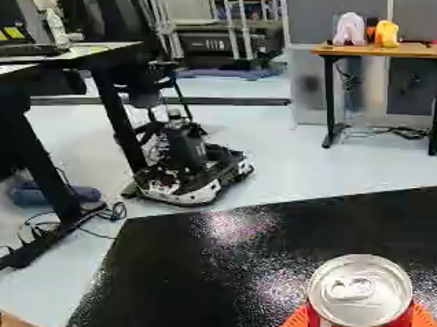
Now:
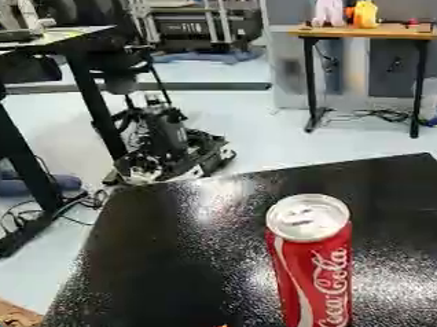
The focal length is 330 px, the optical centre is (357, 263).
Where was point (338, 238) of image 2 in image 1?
[402, 321]
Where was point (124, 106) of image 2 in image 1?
[146, 120]
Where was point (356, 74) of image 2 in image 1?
[375, 92]
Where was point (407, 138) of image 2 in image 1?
[425, 155]
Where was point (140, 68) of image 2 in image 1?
[163, 83]
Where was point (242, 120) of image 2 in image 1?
[261, 135]
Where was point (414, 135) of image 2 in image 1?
[432, 152]
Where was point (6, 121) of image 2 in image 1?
[28, 133]
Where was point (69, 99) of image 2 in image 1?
[92, 112]
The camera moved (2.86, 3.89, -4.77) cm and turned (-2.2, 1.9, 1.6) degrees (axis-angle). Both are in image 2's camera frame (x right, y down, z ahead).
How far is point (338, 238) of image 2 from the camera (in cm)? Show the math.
Same point in image 1: (402, 321)
Lens distortion: small
Without the rotation = (402, 321) rotated by (2.2, -1.9, -1.6) degrees = (392, 307)
Shift in y = 307 - 238 = 69 px
Pixels from centre = 307 - 263 = 44 px
Depth = (focal length * move down - pixels from centre * move ahead) / shift = (330 * 3.89 - 44 * (-4.77)) / 69 = (1283.7 - (-209.88)) / 69 = 1493.58 / 69 = 21.6 cm
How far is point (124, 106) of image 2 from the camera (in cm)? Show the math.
Same point in image 1: (146, 120)
Lens distortion: small
Without the rotation = (146, 120) rotated by (2.2, -1.9, -1.6) degrees = (122, 108)
Shift in x = 122 - 124 = -2 px, too small to triangulate
Depth by eye ~ 323.9 cm
